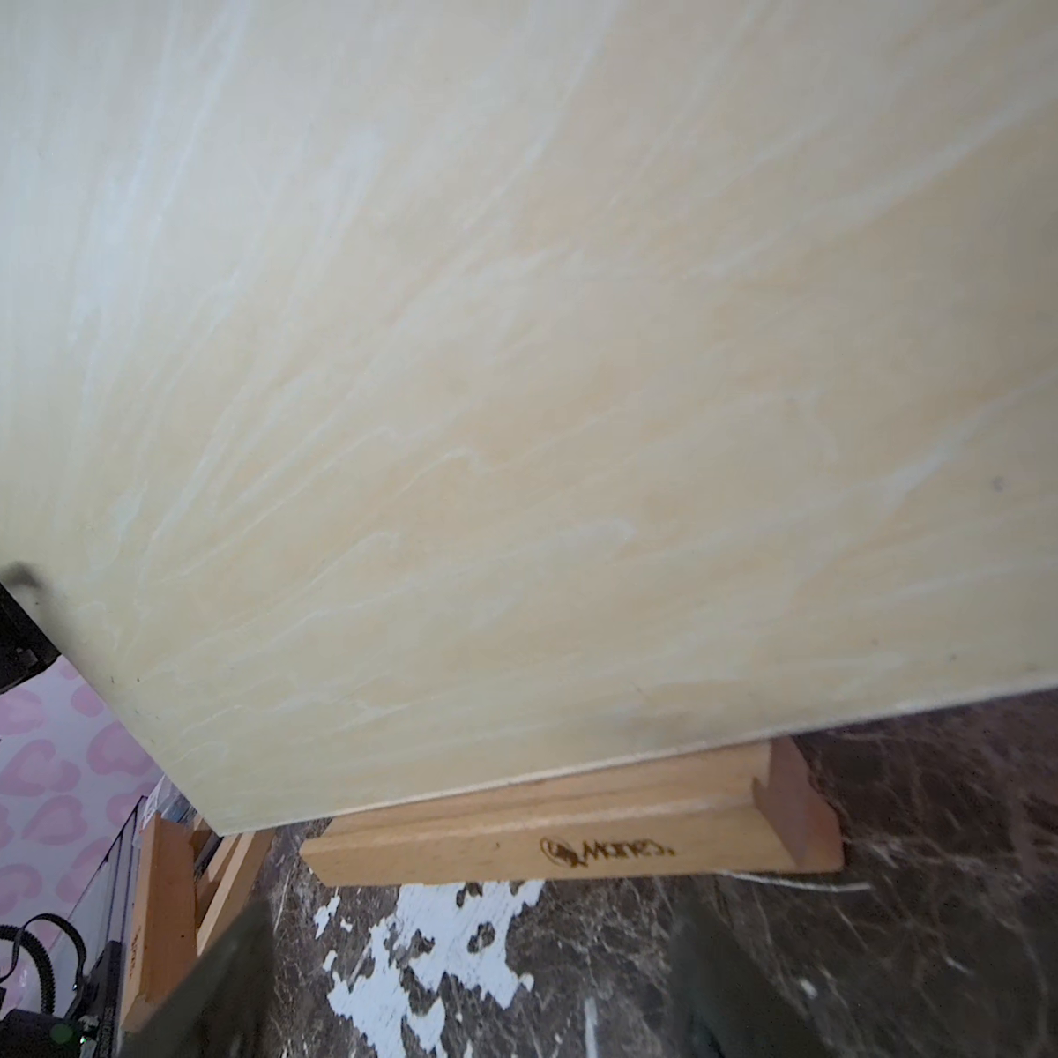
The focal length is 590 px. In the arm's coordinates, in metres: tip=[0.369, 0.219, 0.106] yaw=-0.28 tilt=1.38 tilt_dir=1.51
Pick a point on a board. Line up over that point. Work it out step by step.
Board: at (510, 391)
Going straight down, the gripper lands at: (812, 988)
Error right in the image ≈ 0.035 m (measured in the arm's xy plane; from this camera angle, the point appears left of the landing spot)
Error up in the image ≈ 0.062 m
Image right, in the arm's axes = (cos(yaw), sin(yaw)) = (cos(-0.28), sin(-0.28)) = (0.961, -0.276)
Image up, in the arm's axes = (-sin(yaw), cos(yaw)) = (0.276, 0.961)
Move = error right · image right + error up · image up = 0.035 · (0.961, -0.276) + 0.062 · (0.276, 0.961) = (0.051, 0.050) m
Target = tip + move = (0.369, 0.219) + (0.051, 0.050) = (0.420, 0.269) m
Distance to move = √(0.051² + 0.050²) = 0.071 m
Lined up before moving (within 0.02 m)? 0.071 ≥ 0.02, so no
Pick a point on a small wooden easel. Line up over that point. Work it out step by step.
Small wooden easel: at (721, 809)
Going straight down, the gripper lands at: (812, 988)
Error right in the image ≈ 0.018 m (measured in the arm's xy plane; from this camera angle, the point appears left of the landing spot)
Error up in the image ≈ 0.018 m
Image right, in the arm's axes = (cos(yaw), sin(yaw)) = (cos(-0.28), sin(-0.28)) = (0.961, -0.276)
Image up, in the arm's axes = (-sin(yaw), cos(yaw)) = (0.276, 0.961)
Move = error right · image right + error up · image up = 0.018 · (0.961, -0.276) + 0.018 · (0.276, 0.961) = (0.022, 0.012) m
Target = tip + move = (0.369, 0.219) + (0.022, 0.012) = (0.391, 0.231) m
Distance to move = √(0.022² + 0.012²) = 0.025 m
Lined up before moving (within 0.02 m)? 0.025 ≥ 0.02, so no
